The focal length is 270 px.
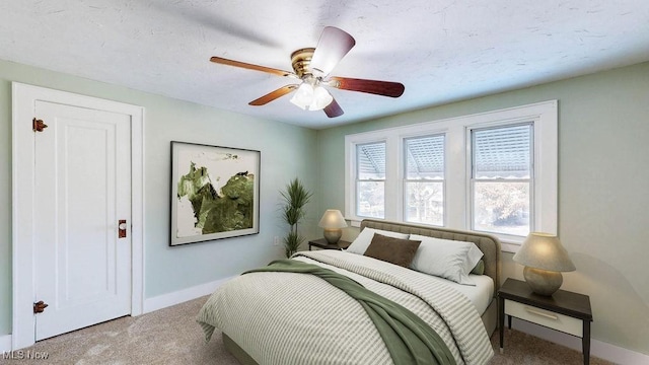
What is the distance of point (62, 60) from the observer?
2143 mm

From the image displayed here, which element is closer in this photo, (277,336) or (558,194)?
(277,336)

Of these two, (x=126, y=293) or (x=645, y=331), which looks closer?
(x=645, y=331)

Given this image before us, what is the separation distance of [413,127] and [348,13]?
7.02 ft

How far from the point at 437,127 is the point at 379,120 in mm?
832

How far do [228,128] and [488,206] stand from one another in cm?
318

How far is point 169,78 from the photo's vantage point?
8.09 ft

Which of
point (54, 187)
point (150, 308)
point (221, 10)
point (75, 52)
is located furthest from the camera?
point (150, 308)

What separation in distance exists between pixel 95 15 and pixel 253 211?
8.54 feet

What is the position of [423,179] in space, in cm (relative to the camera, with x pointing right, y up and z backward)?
(123, 3, -339)

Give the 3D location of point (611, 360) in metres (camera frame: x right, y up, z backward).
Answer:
(2.27, -1.40, -2.15)

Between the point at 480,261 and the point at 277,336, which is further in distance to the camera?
the point at 480,261

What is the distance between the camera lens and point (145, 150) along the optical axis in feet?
9.46

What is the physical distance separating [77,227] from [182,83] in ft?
5.35

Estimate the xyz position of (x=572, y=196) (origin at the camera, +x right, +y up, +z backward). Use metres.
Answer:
(2.15, -0.12, -2.36)

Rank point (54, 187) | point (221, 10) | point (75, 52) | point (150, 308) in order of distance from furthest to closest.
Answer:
point (150, 308) > point (54, 187) > point (75, 52) > point (221, 10)

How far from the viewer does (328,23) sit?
159cm

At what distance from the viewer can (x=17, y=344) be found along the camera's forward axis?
2217 mm

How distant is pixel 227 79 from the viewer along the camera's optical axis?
2484 mm

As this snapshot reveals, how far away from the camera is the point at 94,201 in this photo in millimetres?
2584

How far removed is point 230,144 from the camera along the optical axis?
139 inches

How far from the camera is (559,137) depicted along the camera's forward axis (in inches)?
95.7

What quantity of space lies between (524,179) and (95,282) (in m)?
4.25
